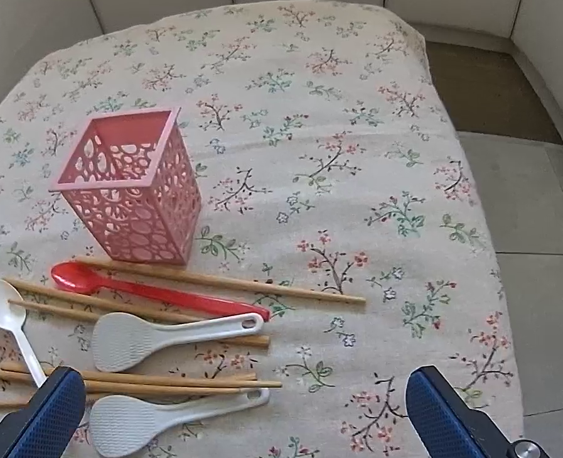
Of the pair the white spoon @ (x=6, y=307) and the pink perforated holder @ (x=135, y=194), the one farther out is the white spoon.
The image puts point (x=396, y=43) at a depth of 45.1 cm.
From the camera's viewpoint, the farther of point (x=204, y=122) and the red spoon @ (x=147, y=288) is point (x=204, y=122).
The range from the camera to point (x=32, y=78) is 48.8 cm.
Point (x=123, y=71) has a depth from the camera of 46.2 cm.
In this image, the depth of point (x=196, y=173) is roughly 35.9 cm.
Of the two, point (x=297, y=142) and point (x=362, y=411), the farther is point (x=297, y=142).
